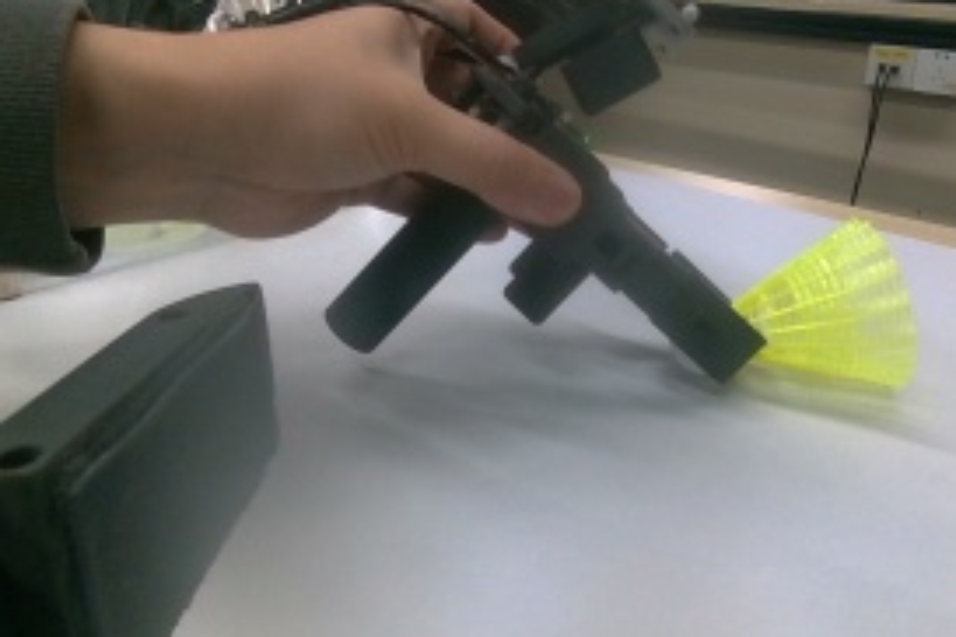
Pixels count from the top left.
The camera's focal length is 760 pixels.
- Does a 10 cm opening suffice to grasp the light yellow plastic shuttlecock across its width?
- Yes
